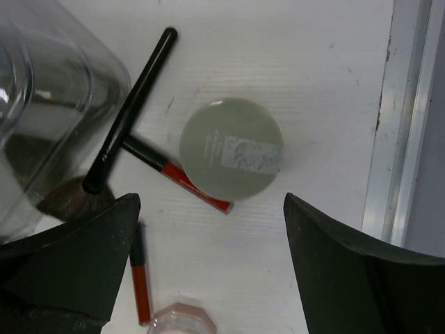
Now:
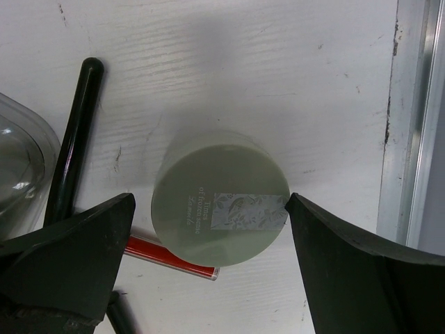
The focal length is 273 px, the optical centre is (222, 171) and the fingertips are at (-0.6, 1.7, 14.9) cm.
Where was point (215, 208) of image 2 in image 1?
[225, 148]
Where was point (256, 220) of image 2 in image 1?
[255, 164]
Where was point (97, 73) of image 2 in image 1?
[172, 40]
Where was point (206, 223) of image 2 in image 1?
[218, 160]
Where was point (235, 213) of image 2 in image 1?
[240, 155]
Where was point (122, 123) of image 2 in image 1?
[179, 79]
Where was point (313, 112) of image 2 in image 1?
[321, 95]
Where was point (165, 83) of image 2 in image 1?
[217, 55]
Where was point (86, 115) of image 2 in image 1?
[155, 68]
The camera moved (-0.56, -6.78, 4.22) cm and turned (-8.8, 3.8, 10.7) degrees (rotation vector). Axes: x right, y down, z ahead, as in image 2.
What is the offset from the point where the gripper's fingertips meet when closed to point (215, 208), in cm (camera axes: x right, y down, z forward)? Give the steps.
Match in image 1: (225, 148)
Lens distortion: small
With the camera's turn undone = (225, 148) rotated by (8.8, -3.8, -10.7) degrees = (198, 107)
Parallax in y = 107 - 208 = -101 px
Pixels from centre = 107 - 171 = -64 px
Depth = (focal length * move down - pixels from centre * move ahead) / parallax = (273 * (-6.78) - (-64) * 4.22) / (-101) = (-1850.94 - (-270.08)) / (-101) = -1580.86 / (-101) = 15.7 cm
Right of the camera = (x - centre x) * depth / focal length = (215 - 222) * 15.7 / 273 = -0.4 cm
Down from the camera = (y - centre y) * depth / focal length = (208 - 171) * 15.7 / 273 = 2.1 cm
Offset = (right, down, depth) - fingertips = (-0.4, 2.1, 15.7) - (-0.6, 1.7, 14.9) = (0.2, 0.4, 0.8) cm
Would closing now pinch that exact spot? yes
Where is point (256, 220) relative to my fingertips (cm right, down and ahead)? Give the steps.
Match in image 1: (255, 164)
Lens distortion: small
With the camera's turn undone = (255, 164) rotated by (8.8, -3.8, -10.7) degrees = (231, 117)
Parallax in y = 117 - 220 = -103 px
Pixels from centre = 117 - 171 = -54 px
Depth = (focal length * move down - pixels from centre * move ahead) / parallax = (273 * (-6.78) - (-54) * 4.22) / (-103) = (-1850.94 - (-227.88)) / (-103) = -1623.06 / (-103) = 15.8 cm
Right of the camera = (x - centre x) * depth / focal length = (256 - 222) * 15.8 / 273 = 2.0 cm
Down from the camera = (y - centre y) * depth / focal length = (220 - 171) * 15.8 / 273 = 2.8 cm
Offset = (right, down, depth) - fingertips = (2.0, 2.8, 15.8) - (-0.6, 1.7, 14.9) = (2.6, 1.1, 0.9) cm
Would closing now pinch that exact spot? maybe
